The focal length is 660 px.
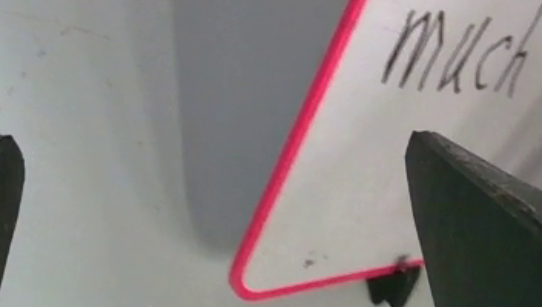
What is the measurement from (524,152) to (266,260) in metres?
0.22

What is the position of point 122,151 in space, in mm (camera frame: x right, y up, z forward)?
(-76, 1, 336)

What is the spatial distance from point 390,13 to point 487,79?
0.11 m

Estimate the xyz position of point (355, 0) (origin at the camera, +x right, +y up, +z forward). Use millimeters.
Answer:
(34, 62, 267)

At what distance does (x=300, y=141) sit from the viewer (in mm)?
295

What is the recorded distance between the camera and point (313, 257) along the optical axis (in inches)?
14.27

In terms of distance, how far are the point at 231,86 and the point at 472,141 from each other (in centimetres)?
14.6

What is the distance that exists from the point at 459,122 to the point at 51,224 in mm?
224

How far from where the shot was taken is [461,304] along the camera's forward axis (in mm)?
124

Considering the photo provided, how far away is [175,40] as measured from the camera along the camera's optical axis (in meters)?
0.38

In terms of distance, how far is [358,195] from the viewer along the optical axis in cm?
35.5

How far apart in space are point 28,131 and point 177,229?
0.306 feet

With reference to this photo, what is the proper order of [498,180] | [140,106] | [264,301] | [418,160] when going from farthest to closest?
[264,301] → [140,106] → [418,160] → [498,180]

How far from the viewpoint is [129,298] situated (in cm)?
32.2

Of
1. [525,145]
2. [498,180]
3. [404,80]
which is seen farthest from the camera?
[525,145]

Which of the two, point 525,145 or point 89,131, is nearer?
point 89,131

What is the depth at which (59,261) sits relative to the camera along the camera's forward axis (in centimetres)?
30.1

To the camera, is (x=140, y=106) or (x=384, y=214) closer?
(x=140, y=106)

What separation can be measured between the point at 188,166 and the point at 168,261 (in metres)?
0.05

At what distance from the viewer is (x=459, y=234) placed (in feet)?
0.40

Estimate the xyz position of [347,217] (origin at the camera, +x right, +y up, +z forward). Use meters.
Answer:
(0.040, -0.033, 0.360)

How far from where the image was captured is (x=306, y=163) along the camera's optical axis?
0.31m

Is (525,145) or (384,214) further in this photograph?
(525,145)
